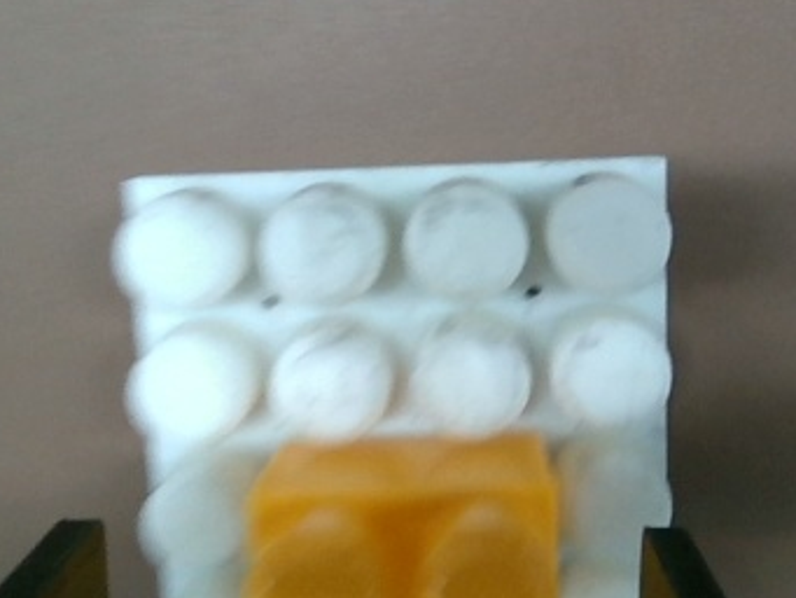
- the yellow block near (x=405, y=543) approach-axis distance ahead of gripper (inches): 1
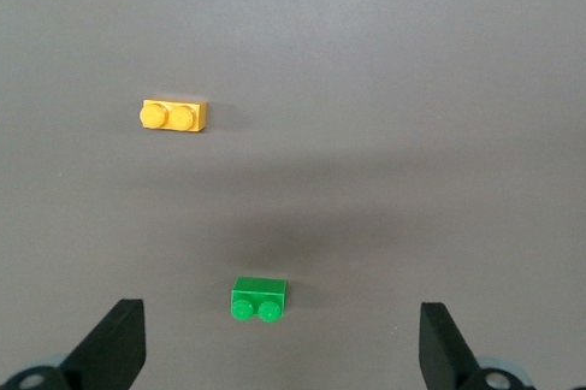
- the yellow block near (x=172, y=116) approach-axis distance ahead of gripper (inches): 14
